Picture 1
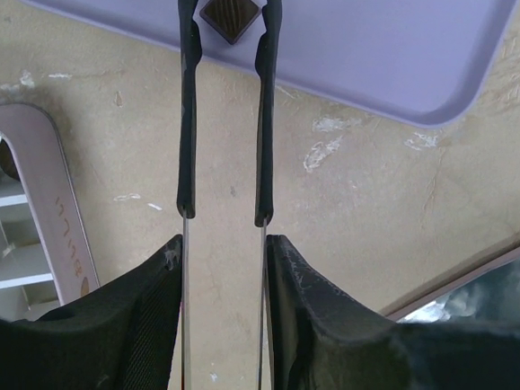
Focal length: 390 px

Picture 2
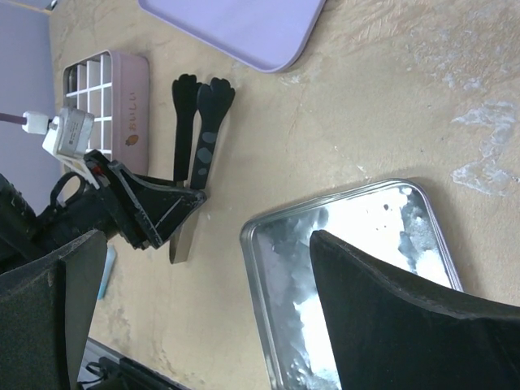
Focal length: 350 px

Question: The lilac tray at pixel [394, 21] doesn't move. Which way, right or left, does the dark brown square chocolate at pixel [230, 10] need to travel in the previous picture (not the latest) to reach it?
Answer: right

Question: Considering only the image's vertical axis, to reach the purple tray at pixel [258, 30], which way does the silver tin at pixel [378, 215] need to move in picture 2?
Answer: up

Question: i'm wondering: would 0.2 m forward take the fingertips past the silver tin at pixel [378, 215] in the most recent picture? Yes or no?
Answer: yes

